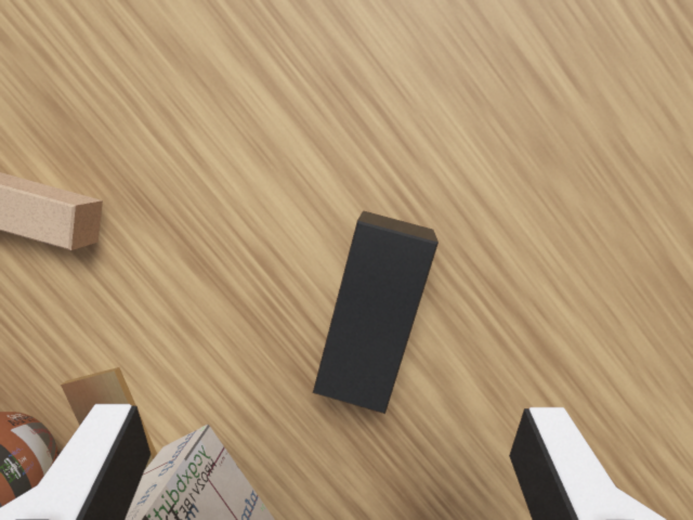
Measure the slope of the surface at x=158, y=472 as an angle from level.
90 deg.
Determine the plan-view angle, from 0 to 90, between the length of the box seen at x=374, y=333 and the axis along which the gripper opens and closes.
77 deg.
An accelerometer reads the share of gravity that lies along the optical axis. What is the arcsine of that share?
75 deg.
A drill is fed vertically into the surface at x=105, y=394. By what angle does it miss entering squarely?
0 deg.
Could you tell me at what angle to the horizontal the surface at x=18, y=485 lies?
87 deg.
